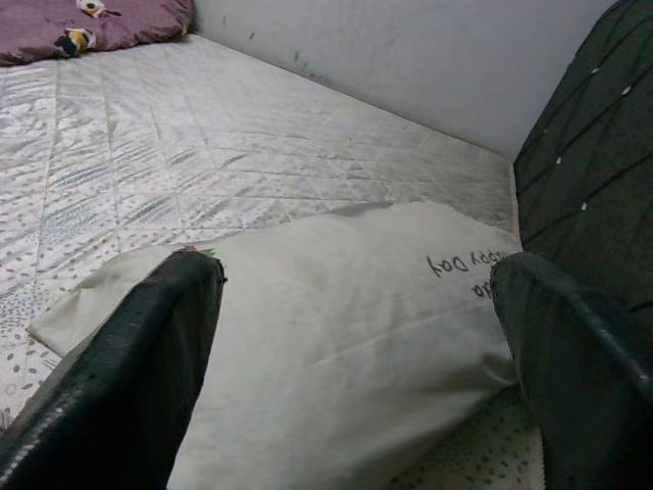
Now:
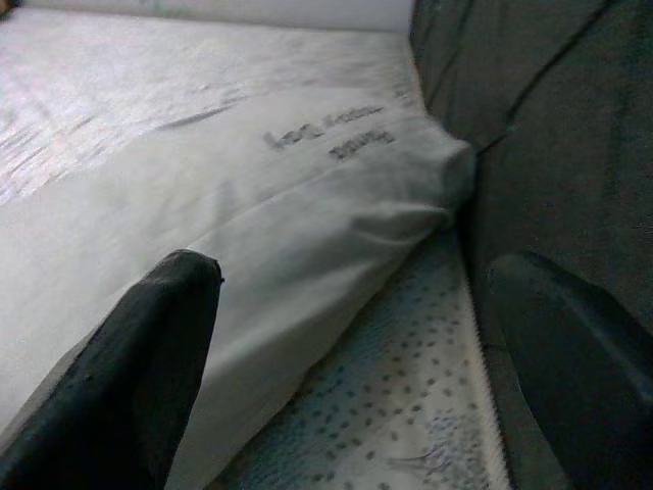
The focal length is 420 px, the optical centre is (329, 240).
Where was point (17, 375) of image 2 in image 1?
[253, 407]
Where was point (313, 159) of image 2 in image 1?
[460, 291]
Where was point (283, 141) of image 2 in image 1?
[439, 268]
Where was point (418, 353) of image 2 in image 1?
[489, 480]
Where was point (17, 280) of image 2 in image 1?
[247, 325]
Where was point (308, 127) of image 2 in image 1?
[458, 259]
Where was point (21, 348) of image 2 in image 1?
[254, 386]
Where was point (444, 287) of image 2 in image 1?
[518, 425]
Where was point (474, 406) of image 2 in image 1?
out of view
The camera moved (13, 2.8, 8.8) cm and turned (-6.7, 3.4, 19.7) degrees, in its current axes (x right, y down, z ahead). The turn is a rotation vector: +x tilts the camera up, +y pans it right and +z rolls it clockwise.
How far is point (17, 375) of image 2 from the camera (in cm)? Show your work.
Same point in image 1: (253, 407)
Lens distortion: small
Without the rotation = (253, 407) rotated by (6.7, -3.4, -19.7) degrees = (282, 374)
Shift in x = 282 - 17 = 265 px
Pixels from centre = 282 - 329 = -47 px
Depth = (focal length * move right - pixels from centre * move ahead) / shift = (420 * 13 - (-47) * 8.8) / 265 = (5460 - (-413.6)) / 265 = 5873.6 / 265 = 22.2 cm
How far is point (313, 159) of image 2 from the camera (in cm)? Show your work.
Same point in image 1: (460, 291)
Lens distortion: small
Without the rotation = (460, 291) rotated by (6.7, -3.4, -19.7) degrees = (434, 200)
Shift in x = 434 - 313 = 121 px
Pixels from centre = 434 - 329 = 105 px
Depth = (focal length * move right - pixels from centre * move ahead) / shift = (420 * 13 - 105 * 8.8) / 121 = (5460 - 924) / 121 = 4536 / 121 = 37.5 cm
